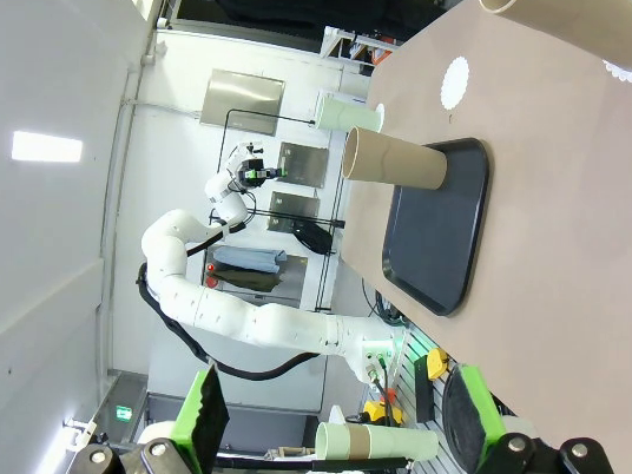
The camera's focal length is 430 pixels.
Where along the depth axis is the spot at <544, 413>, counting from the camera (cm)? Just the number. 36
Where along the depth axis is the spot at <261, 109>, counting from the camera (cm)? Just the number. 428
Where along the depth axis is the spot at <119, 96>, counting from the camera (cm)? Just the number. 380
Where along the depth axis is the spot at <580, 357>, counting from the camera (cm)? Just the number. 33
Where along the depth axis is the spot at <210, 100>, counting from the camera (cm)? Just the number. 422
